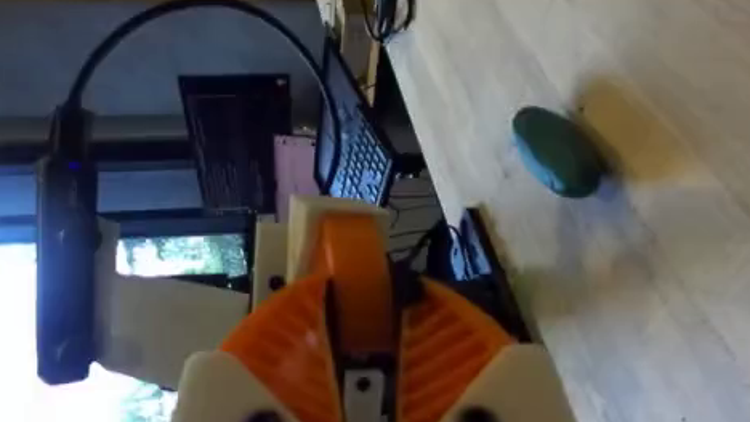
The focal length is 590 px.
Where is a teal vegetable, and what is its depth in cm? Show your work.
Position in the image: (558, 151)
Edge pixels: (535, 175), (580, 125)
Size in pixels = √((580 - 535)² + (175 - 125)²) = 67 px
Physical size ≈ 3.6 cm
Depth = focal length · physical size / size in pixels = 590 · 3.6 / 67 = 31.7 cm
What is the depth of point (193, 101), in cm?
239.1
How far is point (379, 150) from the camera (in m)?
0.965
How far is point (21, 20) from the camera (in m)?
3.564
